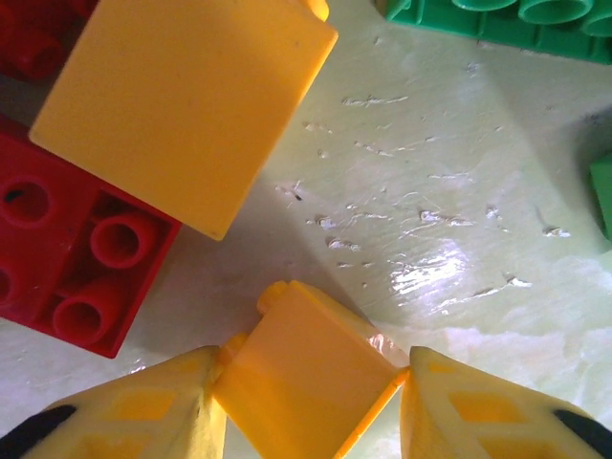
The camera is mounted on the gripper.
depth to the bigger orange-yellow brick @ [182, 106] - 5.7 cm
direct distance the surface at [183, 290]–the red brick @ [67, 258] - 2.9 cm
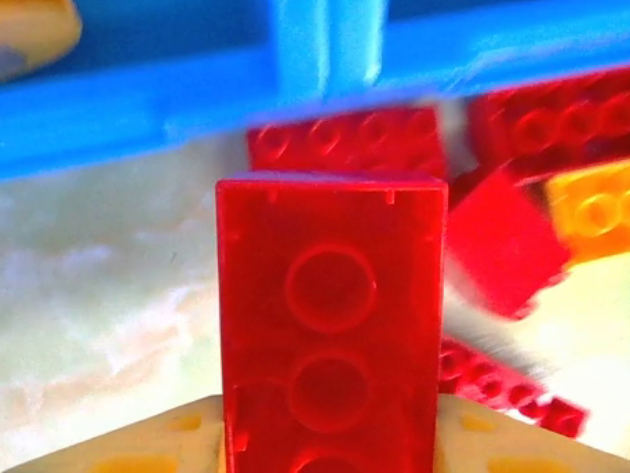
depth to the long red brick @ [330, 360] - 8.0 cm
direct distance the surface at [470, 360]–the surface at [138, 166] - 12.9 cm
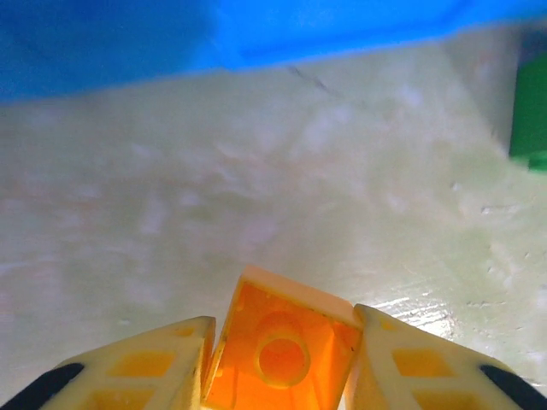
depth to the surface at [422, 357] - 7.2 cm
direct distance the surface at [354, 244]–the orange-yellow lego @ [286, 350] - 6.1 cm
